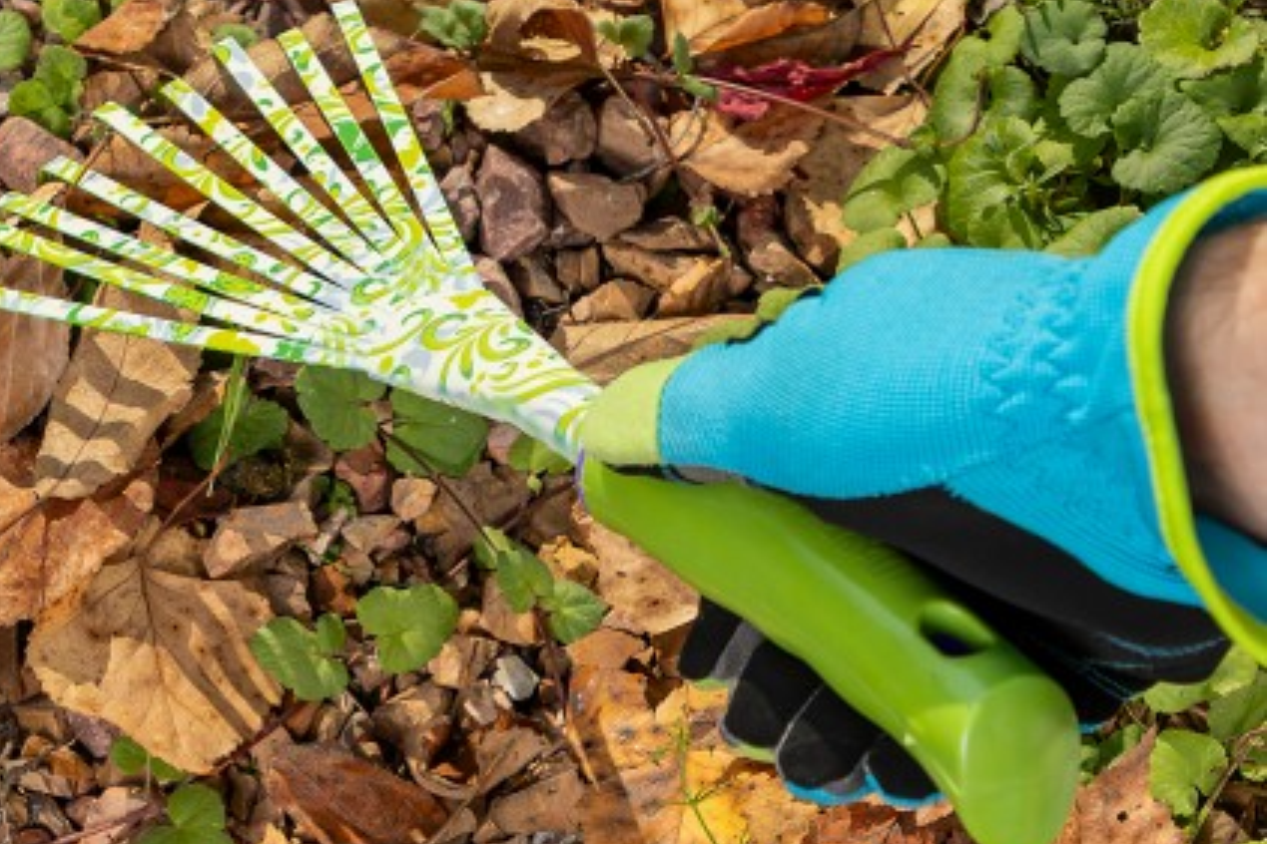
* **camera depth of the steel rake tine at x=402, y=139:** 72.8 centimeters
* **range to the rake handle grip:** 52.4 centimeters
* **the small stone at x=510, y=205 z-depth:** 73.3 centimeters
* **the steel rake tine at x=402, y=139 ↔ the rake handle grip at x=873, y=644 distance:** 25.7 centimeters
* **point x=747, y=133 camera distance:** 74.0 centimeters
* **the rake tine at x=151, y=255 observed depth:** 71.5 centimeters
